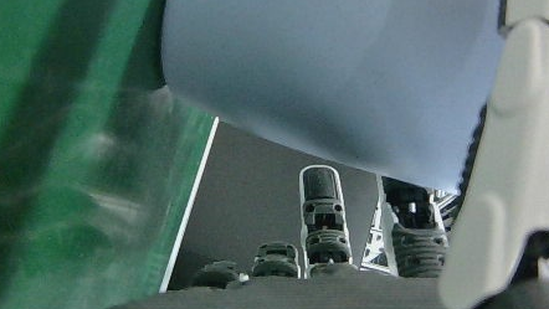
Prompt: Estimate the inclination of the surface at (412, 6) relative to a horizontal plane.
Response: About 72°.

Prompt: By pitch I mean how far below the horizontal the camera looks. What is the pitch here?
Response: About 0°.

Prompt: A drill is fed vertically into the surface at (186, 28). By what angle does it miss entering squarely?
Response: About 74°.

